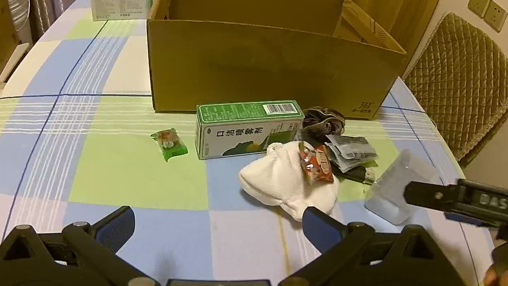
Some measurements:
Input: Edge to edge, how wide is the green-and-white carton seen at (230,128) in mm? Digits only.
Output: 59
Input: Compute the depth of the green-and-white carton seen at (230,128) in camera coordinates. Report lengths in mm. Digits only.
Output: 266
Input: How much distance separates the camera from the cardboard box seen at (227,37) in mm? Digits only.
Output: 256
